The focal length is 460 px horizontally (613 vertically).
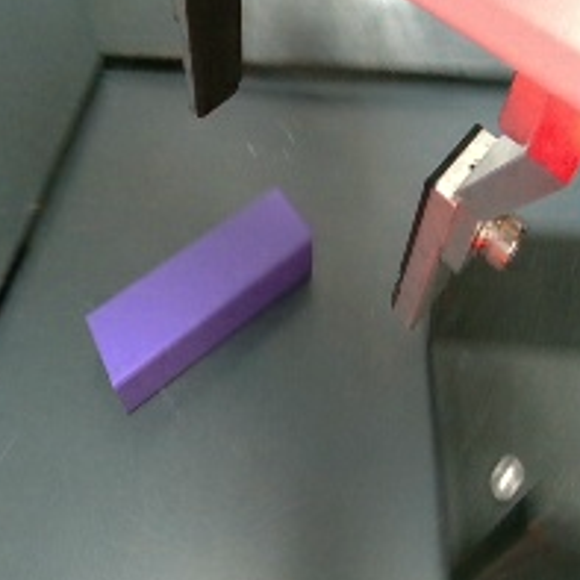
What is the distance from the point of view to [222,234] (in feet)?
0.706

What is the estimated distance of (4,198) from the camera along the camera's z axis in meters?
0.228

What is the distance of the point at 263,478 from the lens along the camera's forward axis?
185 mm

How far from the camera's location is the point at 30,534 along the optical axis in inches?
6.87

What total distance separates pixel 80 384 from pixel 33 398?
0.020 m

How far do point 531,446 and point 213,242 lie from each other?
0.147 meters

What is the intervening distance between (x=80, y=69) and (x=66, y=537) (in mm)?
213

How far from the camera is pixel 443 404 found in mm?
192

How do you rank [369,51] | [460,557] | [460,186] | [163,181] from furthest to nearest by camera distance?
[369,51], [163,181], [460,557], [460,186]

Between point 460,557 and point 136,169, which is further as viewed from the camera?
point 136,169

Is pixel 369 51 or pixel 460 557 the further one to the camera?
pixel 369 51

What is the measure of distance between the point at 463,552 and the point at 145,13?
0.946 ft

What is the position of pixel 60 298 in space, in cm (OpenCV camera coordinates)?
(-11.4, 0.3, 22.3)

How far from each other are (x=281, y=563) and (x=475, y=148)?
0.126m

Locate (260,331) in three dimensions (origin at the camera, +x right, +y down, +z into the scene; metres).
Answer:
(-0.014, 0.014, 0.216)

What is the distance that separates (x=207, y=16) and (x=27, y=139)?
152 millimetres

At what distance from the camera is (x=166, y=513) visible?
0.586 ft

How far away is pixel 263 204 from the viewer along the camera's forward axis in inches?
8.80

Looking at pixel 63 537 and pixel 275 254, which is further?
pixel 275 254

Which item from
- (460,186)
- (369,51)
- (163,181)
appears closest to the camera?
(460,186)

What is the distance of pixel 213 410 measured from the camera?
19.8 cm

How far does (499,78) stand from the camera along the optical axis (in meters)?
0.290

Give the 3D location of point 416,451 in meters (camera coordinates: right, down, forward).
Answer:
(0.051, 0.049, 0.190)
